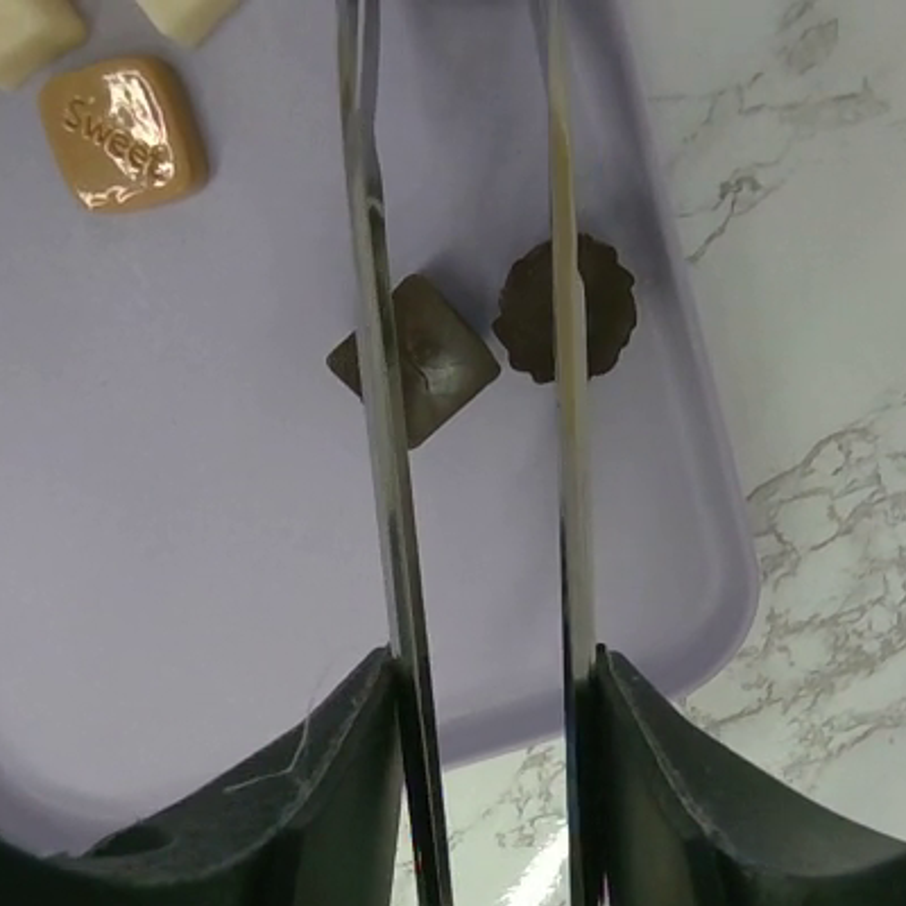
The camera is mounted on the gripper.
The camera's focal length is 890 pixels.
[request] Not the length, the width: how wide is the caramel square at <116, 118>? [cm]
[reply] 2.7 cm
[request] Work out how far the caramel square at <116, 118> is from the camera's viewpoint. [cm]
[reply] 16.5 cm
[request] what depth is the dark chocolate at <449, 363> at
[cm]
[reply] 17.7 cm
